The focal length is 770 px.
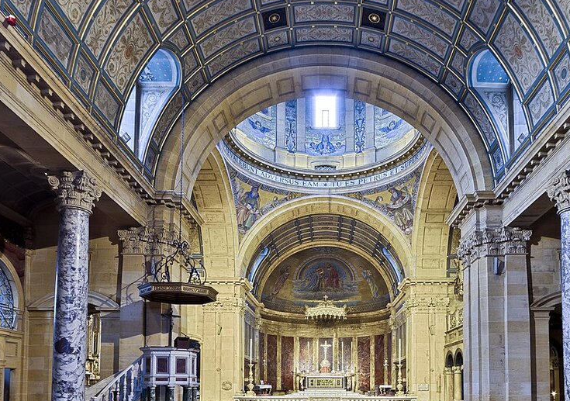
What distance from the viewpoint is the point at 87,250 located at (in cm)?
1802

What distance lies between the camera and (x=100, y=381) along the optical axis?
22.2 m

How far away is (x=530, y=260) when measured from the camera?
23.3 meters

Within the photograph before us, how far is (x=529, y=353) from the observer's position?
2199cm

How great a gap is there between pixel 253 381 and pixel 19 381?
24.7 m

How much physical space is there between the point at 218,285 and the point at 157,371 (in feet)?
60.1

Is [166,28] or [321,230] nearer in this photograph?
[166,28]

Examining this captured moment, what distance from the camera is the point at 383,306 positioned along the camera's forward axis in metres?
51.3

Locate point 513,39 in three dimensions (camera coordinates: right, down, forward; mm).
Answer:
(5905, -4142, 19756)

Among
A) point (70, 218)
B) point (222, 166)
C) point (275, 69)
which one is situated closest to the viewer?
point (70, 218)

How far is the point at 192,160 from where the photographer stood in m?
25.8

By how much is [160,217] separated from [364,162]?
2066 centimetres

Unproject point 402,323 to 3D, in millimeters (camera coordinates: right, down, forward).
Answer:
(6768, 7077, 43902)

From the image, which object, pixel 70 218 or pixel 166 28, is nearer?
pixel 70 218

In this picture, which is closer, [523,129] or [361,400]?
[523,129]

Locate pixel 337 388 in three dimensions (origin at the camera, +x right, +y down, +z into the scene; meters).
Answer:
(3.06, 10.91, 44.38)

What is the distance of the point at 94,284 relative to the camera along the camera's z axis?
78.3ft

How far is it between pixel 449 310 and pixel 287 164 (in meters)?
11.8

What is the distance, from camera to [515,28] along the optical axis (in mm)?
19312

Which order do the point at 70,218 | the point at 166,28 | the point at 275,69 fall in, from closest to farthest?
the point at 70,218
the point at 166,28
the point at 275,69

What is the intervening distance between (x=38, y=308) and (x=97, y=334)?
316 cm

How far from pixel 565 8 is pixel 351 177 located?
25.3 m

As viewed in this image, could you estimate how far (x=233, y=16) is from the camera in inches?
872
